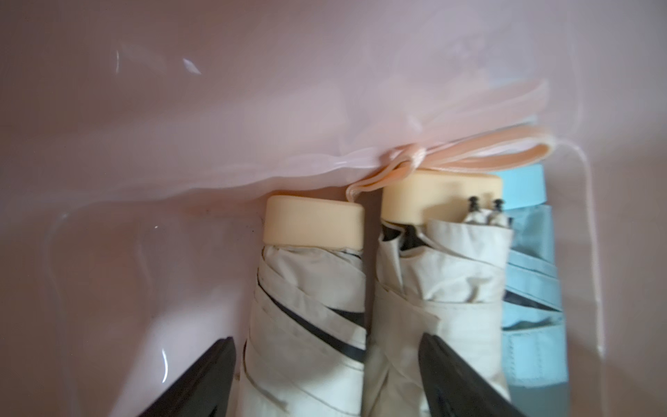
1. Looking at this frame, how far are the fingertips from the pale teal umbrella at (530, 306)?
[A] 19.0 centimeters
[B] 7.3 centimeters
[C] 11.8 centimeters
[C]
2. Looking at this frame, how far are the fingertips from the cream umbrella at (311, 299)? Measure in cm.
1.9 centimeters.
